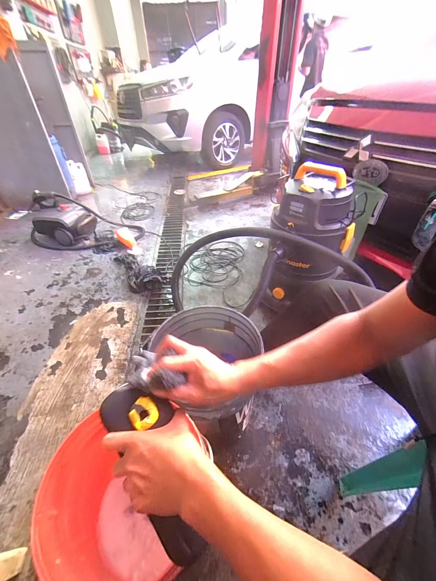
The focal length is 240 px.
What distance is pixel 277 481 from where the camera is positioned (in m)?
0.727

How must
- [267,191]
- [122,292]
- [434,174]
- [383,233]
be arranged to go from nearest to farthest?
[434,174] < [383,233] < [122,292] < [267,191]

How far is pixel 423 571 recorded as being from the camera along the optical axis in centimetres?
24.5

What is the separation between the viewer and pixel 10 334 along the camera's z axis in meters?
1.180

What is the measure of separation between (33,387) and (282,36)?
240.4 centimetres

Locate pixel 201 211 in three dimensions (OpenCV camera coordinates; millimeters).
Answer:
(-164, -807, 2442)

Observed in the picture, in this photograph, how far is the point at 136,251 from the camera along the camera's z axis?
5.830 ft

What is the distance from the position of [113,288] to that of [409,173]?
153.3 centimetres

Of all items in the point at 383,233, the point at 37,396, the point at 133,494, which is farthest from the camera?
the point at 383,233

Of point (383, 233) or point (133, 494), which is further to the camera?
point (383, 233)

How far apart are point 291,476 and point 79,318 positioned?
1.178 metres

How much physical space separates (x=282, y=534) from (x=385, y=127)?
1951 mm

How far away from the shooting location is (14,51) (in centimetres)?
166.8

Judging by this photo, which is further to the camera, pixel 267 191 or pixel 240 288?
pixel 267 191

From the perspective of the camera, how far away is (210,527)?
0.245 meters

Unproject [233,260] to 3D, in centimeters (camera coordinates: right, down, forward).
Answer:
(11.0, -20.6, 167.5)

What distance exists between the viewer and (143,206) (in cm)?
250.6

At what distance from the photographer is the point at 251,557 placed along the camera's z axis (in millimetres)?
217

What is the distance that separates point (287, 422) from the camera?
854 millimetres

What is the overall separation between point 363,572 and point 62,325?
4.524 feet

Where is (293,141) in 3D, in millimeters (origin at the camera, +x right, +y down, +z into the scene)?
(437, -868, 1396)

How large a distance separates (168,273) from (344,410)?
1.187 m

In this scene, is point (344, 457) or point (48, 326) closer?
point (344, 457)
